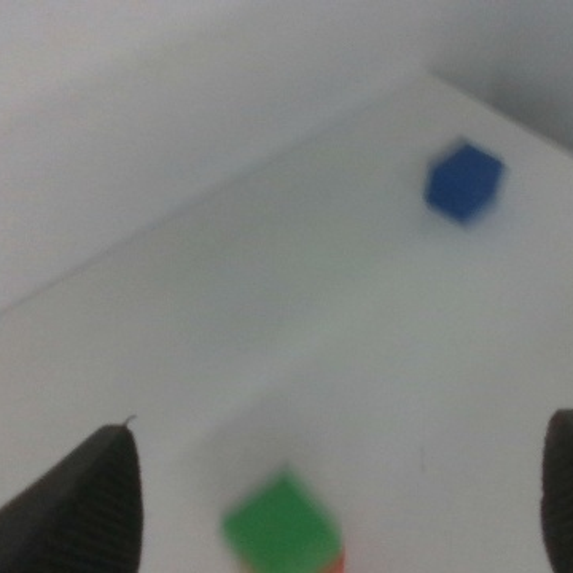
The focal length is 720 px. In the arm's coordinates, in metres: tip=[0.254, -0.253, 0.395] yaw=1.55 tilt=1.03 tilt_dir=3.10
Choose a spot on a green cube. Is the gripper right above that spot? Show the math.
Green cube: pixel (279, 527)
Going straight down, the gripper lands: below the image
Gap right in the image ≈ -0.021 m
Gap up in the image ≈ 0.096 m
Image right, in the arm's axes = (cos(yaw), sin(yaw)) = (cos(1.55), sin(1.55)) = (0.021, 1.000)
Image up, in the arm's axes = (-sin(yaw), cos(yaw)) = (-1.000, 0.021)
Move = gap right × image right + gap up × image up = -0.021 × (0.021, 1.000) + 0.096 × (-1.000, 0.021) = (-0.096, -0.019) m
New position = tip + move = (0.254, -0.253) + (-0.096, -0.019) = (0.158, -0.272) m
Distance to move = √((-0.096)² + (-0.019)²) = 0.098 m
Lined up (within 0.02 m)? 0.098 ≥ 0.02, so no
